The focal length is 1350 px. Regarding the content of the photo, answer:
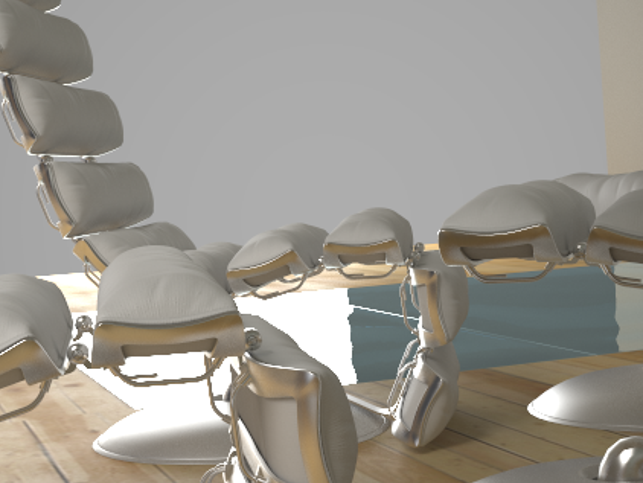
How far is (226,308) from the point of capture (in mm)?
1135

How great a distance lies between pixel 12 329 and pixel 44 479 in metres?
1.18

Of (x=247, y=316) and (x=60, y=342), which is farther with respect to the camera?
(x=247, y=316)

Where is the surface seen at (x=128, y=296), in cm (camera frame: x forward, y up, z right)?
(114, -5, -16)

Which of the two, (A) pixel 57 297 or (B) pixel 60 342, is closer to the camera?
(B) pixel 60 342

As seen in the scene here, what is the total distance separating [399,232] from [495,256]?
2.76ft

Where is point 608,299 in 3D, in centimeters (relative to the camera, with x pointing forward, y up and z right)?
(448, -19, 95)

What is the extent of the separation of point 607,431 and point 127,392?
4.02 ft

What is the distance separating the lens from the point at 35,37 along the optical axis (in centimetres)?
238

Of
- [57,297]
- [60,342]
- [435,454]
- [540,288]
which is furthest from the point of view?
[540,288]

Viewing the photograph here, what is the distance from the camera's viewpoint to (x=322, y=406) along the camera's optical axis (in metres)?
1.15

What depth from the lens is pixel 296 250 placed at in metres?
2.24

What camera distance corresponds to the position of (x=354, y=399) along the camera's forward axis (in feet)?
8.21

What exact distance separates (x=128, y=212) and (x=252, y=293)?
37 centimetres

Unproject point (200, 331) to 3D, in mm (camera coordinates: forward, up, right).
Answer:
(1130, -74, -101)

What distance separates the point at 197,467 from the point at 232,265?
0.33 meters

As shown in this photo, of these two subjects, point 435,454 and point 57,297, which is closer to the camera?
point 57,297

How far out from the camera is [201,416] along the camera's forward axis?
2.40m

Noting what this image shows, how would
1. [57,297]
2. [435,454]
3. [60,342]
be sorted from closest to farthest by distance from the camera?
[60,342] → [57,297] → [435,454]

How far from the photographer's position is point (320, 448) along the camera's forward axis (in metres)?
1.14

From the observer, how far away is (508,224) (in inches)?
58.0

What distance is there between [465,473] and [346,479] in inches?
37.2

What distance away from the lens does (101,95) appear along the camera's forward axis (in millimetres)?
2656
